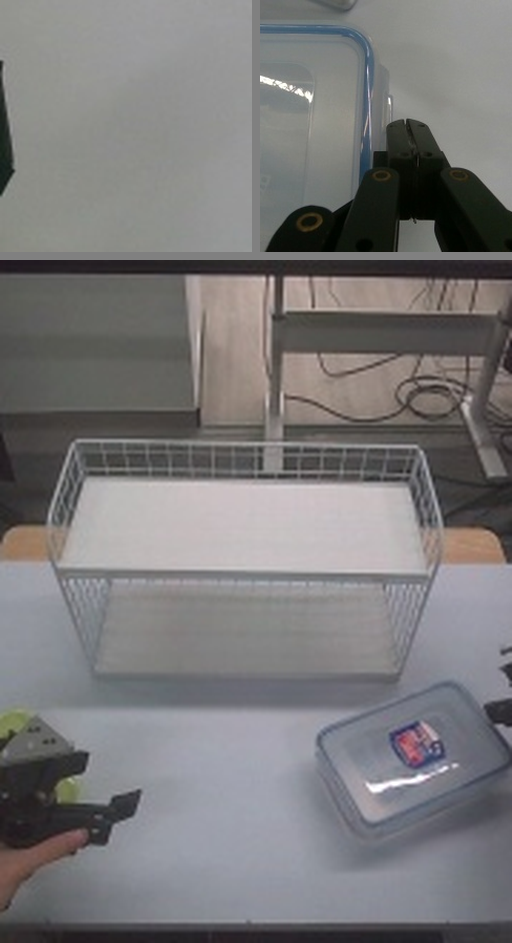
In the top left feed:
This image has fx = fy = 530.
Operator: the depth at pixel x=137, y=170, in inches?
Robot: ~7.8 inches
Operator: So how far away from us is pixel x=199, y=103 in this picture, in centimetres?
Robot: ~21.3 centimetres
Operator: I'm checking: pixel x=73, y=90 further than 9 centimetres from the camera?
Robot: yes
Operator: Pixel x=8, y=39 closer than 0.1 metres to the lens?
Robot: no
